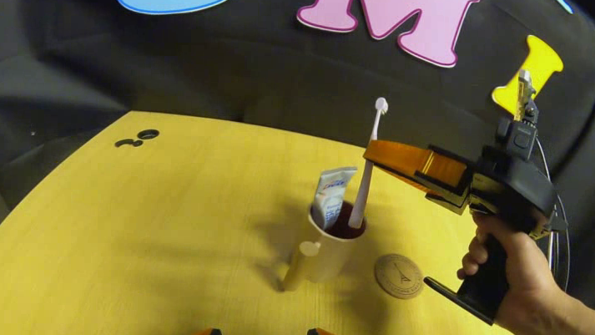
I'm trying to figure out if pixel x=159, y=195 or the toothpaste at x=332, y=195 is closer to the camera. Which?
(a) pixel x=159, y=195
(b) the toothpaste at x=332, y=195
(b)
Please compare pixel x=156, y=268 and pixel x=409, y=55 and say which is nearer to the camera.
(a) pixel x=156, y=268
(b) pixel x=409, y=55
(a)
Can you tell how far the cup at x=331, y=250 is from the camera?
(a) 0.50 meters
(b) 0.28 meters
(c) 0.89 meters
(b)
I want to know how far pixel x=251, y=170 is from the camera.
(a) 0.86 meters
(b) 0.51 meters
(b)
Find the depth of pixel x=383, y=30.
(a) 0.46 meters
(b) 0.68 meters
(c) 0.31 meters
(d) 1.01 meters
(a)
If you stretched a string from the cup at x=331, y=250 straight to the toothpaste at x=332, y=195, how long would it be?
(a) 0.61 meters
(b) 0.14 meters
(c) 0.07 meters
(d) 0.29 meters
(c)
